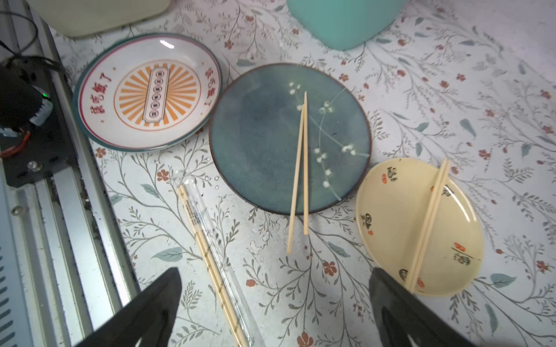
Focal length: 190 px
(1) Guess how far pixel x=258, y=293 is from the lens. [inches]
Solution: Roughly 8.5 in
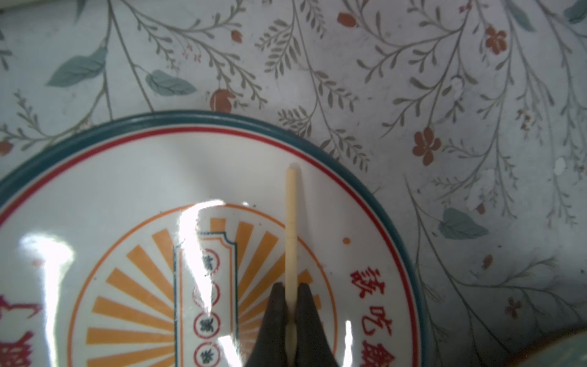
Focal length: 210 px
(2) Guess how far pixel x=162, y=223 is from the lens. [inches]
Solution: Roughly 3.8 in
